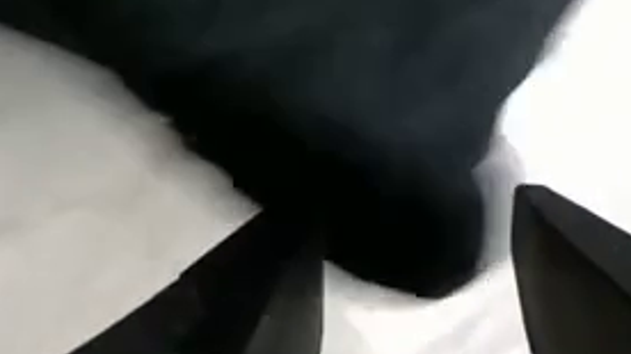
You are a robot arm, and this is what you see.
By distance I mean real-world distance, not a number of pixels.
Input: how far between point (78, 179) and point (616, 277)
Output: 10.0 cm
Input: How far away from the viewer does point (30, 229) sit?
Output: 14.2 cm
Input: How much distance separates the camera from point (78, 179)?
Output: 14.1 cm
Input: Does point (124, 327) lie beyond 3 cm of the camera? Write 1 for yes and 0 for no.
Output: 1
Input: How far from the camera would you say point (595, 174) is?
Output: 20.1 cm
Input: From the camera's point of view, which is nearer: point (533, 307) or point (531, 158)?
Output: Point (533, 307)
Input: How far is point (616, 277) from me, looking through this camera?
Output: 7.4 cm
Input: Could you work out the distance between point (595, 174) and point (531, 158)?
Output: 2.6 cm
